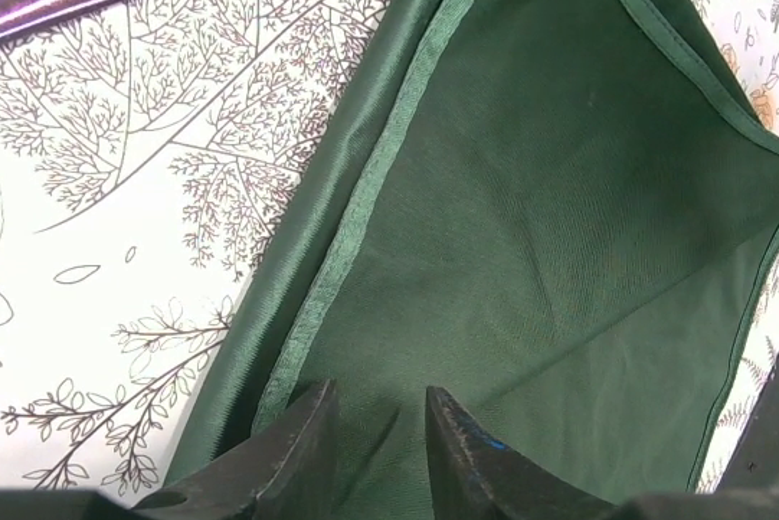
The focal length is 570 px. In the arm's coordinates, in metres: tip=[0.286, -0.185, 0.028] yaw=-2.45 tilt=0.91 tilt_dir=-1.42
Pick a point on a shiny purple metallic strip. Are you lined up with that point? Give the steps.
Shiny purple metallic strip: pixel (22, 12)
Spot straight below the gripper: (357, 387)
Offset right in the picture ≈ -0.074 m
Offset up in the picture ≈ 0.083 m
Picture right, in the arm's axes = (cos(yaw), sin(yaw)) = (cos(-2.45), sin(-2.45)) = (-0.770, -0.638)
Picture up, in the arm's axes = (-sin(yaw), cos(yaw)) = (0.638, -0.770)
Move = offset right × picture right + offset up × picture up = -0.074 × (-0.770, -0.638) + 0.083 × (0.638, -0.770) = (0.110, -0.017) m
Goal = tip + move = (0.286, -0.185) + (0.110, -0.017) = (0.396, -0.202) m
Distance to move = √(0.110² + (-0.017)²) = 0.111 m
Lined up (within 0.02 m)? 0.111 ≥ 0.02, so no
